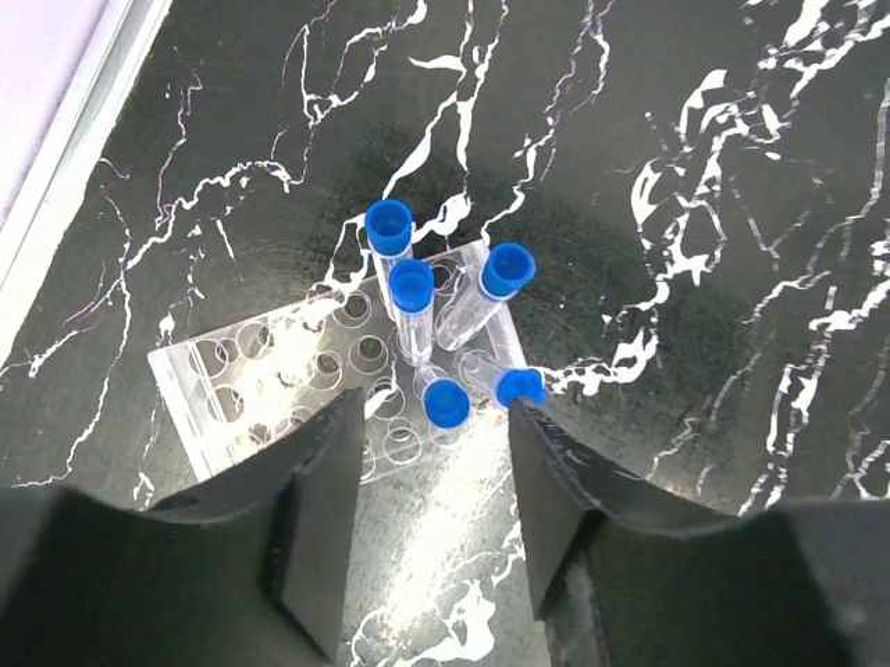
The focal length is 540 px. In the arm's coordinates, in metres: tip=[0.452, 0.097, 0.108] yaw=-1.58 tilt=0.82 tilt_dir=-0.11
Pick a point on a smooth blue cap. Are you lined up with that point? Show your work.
Smooth blue cap: at (447, 402)
Spot straight below the gripper: (438, 406)
Error right in the picture ≈ 0.003 m
Error up in the picture ≈ 0.001 m
Picture right, in the arm's axes = (cos(yaw), sin(yaw)) = (cos(-1.58), sin(-1.58)) = (-0.009, -1.000)
Picture up, in the arm's axes = (-sin(yaw), cos(yaw)) = (1.000, -0.009)
Move = error right * picture right + error up * picture up = 0.003 * (-0.009, -1.000) + 0.001 * (1.000, -0.009) = (0.001, -0.003) m
Goal = tip + move = (0.452, 0.097) + (0.001, -0.003) = (0.453, 0.094) m
Length of the move = sqrt(0.001^2 + (-0.003)^2) = 0.003 m
Lined up (within 0.02 m)? 0.003 < 0.02, so yes
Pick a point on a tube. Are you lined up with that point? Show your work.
Tube: at (508, 270)
Spot straight below the gripper: (438, 406)
Error right in the picture ≈ 0.021 m
Error up in the picture ≈ 0.039 m
Picture right, in the arm's axes = (cos(yaw), sin(yaw)) = (cos(-1.58), sin(-1.58)) = (-0.009, -1.000)
Picture up, in the arm's axes = (-sin(yaw), cos(yaw)) = (1.000, -0.009)
Move = error right * picture right + error up * picture up = 0.021 * (-0.009, -1.000) + 0.039 * (1.000, -0.009) = (0.039, -0.021) m
Goal = tip + move = (0.452, 0.097) + (0.039, -0.021) = (0.491, 0.076) m
Length of the move = sqrt(0.039^2 + (-0.021)^2) = 0.044 m
Lined up (within 0.02 m)? 0.044 >= 0.02, so no
